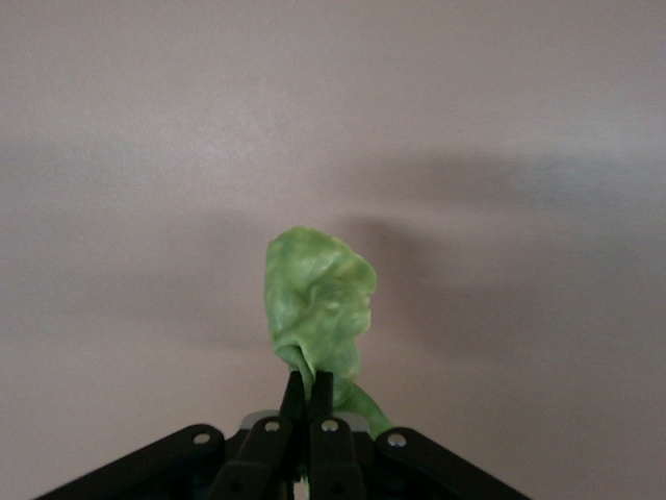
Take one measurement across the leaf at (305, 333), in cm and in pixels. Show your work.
Real size: about 3.9 cm
Edge pixels: (272, 337), (368, 328)
Apparent size = sqrt((368 - 272)^2 + (337 - 328)^2) = 96 px
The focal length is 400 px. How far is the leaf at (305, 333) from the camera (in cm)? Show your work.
Depth = focal length * real size / apparent size = 400 * 3.9 / 96 = 16.2 cm
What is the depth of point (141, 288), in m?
0.299
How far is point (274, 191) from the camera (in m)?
0.280
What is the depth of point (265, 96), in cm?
26.7
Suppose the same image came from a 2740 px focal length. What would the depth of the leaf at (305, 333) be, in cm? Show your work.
Depth = focal length * real size / apparent size = 2740 * 3.9 / 96 = 111.3 cm
